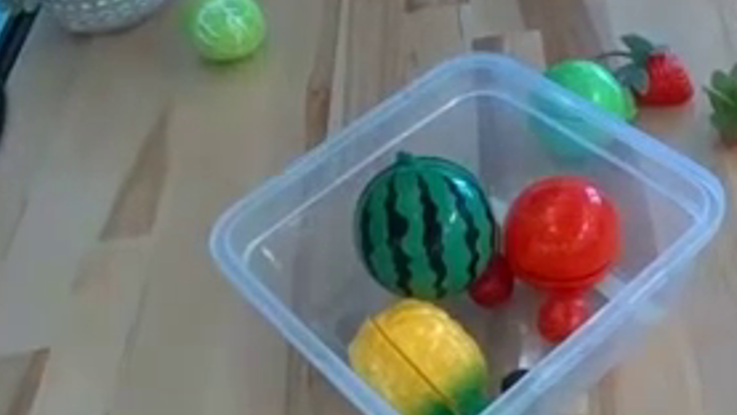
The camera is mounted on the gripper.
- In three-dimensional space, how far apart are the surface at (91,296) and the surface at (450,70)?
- 8.7 inches.
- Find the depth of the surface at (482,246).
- 15.0 inches.
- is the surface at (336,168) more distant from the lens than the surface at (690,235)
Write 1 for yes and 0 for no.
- 1
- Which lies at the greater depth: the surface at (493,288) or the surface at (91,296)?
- The surface at (91,296).
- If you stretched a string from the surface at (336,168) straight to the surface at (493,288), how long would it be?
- 3.6 inches.
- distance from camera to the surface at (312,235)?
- 16.5 inches.
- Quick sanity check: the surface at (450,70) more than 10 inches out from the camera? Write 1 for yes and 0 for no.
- 1
